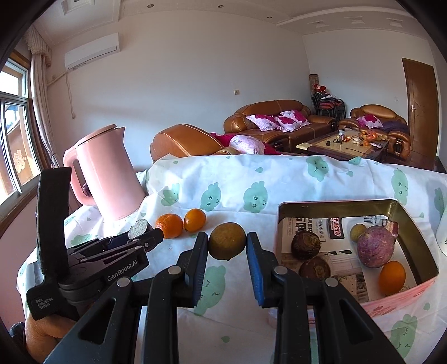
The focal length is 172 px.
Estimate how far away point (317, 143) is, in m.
1.508
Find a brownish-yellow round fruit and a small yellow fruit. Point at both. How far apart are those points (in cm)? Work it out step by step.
Brownish-yellow round fruit: pixel (227, 240), depth ~ 10.9 cm
Small yellow fruit: pixel (357, 231), depth ~ 17.3 cm
Offset in the image plane ~ 17.5 cm
Depth offset = 17.3 - 10.9 = 6.4 cm
Straight-line distance = sqrt(offset in the image plane**2 + depth offset**2) = sqrt(17.5**2 + 6.4**2) = 18.6 cm
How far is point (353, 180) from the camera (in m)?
0.231
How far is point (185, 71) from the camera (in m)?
2.012
